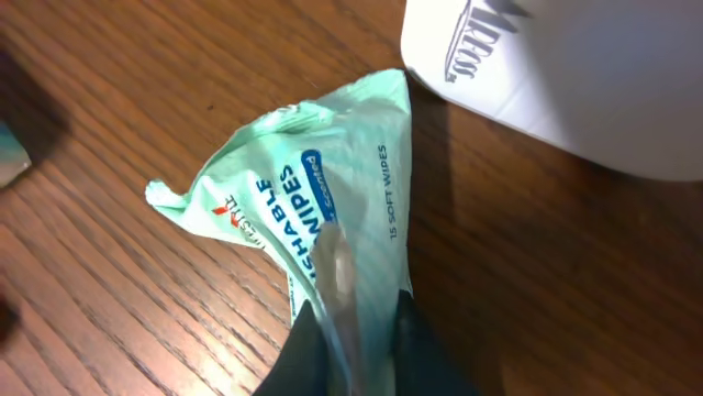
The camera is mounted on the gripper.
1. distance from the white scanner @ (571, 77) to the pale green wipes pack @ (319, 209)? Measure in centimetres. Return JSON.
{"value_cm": 6.3}
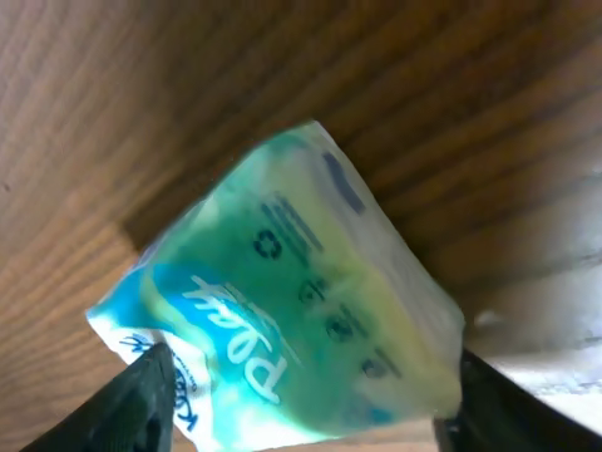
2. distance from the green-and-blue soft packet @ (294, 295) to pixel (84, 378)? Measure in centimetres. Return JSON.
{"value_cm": 14.4}
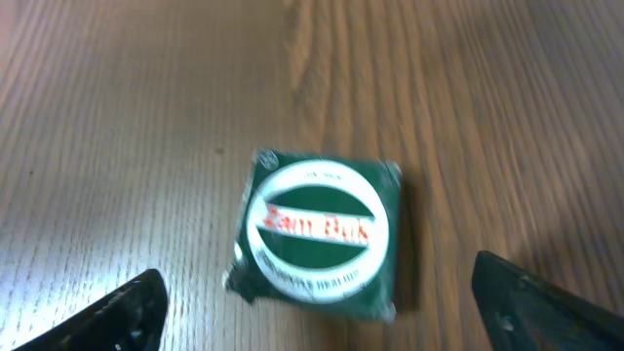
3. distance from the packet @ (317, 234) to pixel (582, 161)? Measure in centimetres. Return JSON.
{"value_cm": 13.7}
